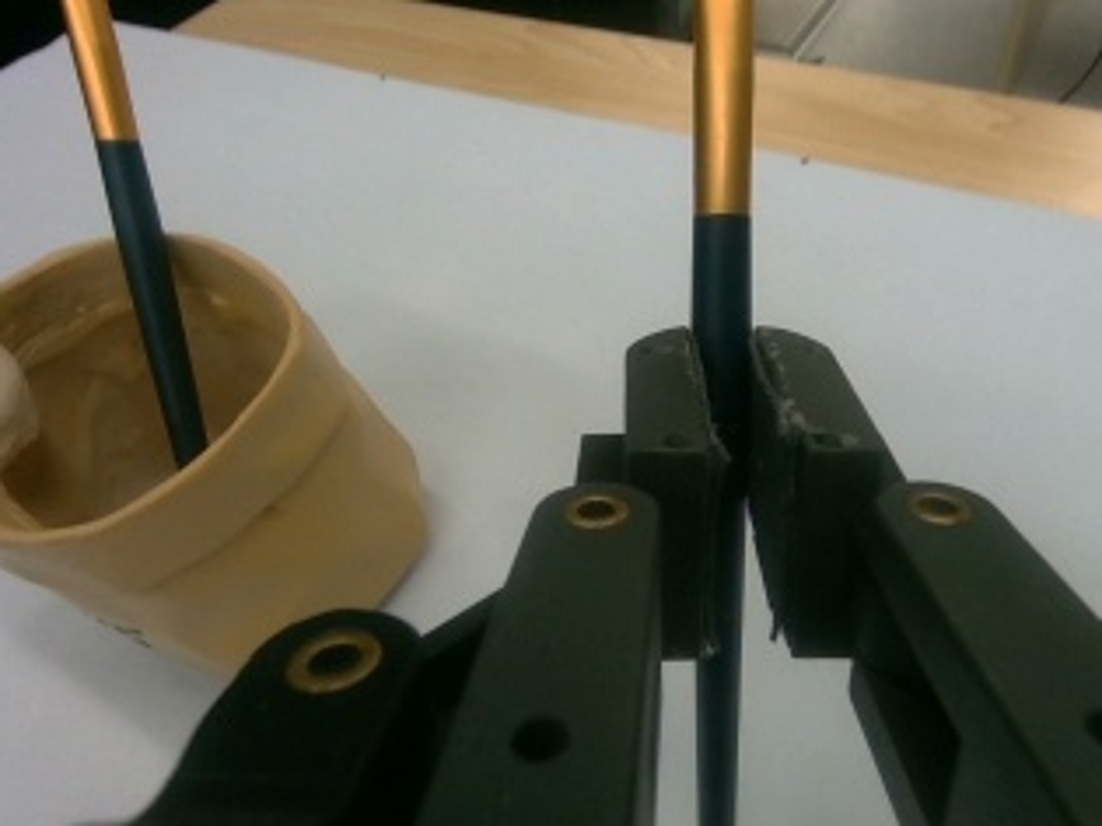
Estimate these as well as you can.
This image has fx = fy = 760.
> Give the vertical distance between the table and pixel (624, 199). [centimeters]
Its height is 0.0 centimetres.
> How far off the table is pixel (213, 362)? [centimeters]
It's 5.1 centimetres up.
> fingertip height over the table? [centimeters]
I'd estimate 7.7 centimetres.
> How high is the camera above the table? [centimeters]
It's 17.1 centimetres up.
